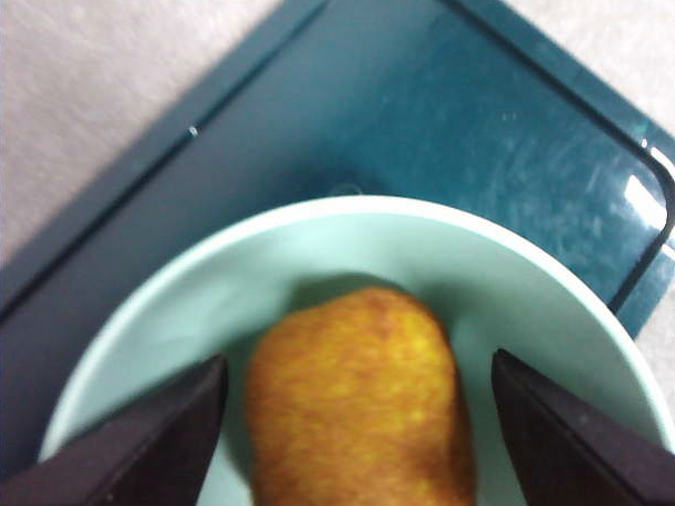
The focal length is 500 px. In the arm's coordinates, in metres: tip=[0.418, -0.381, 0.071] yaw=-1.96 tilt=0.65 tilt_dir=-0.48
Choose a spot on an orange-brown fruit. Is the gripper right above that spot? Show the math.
Orange-brown fruit: at (354, 405)
Going straight down, the gripper lands at: (366, 366)
Error right in the picture ~ -0.004 m
Error up in the picture ~ -0.009 m
Picture right, in the arm's axes = (cos(yaw), sin(yaw)) = (cos(-1.96), sin(-1.96)) = (-0.379, -0.925)
Picture up, in the arm's axes = (-sin(yaw), cos(yaw)) = (0.925, -0.379)
Move = error right * picture right + error up * picture up = -0.004 * (-0.379, -0.925) + (-0.009) * (0.925, -0.379) = (-0.007, 0.007) m
New position = tip + move = (0.418, -0.381) + (-0.007, 0.007) = (0.411, -0.374) m
Length of the move = sqrt((-0.007)**2 + 0.007**2) = 0.010 m
Lined up (within 0.02 m)? 0.010 < 0.02, so yes
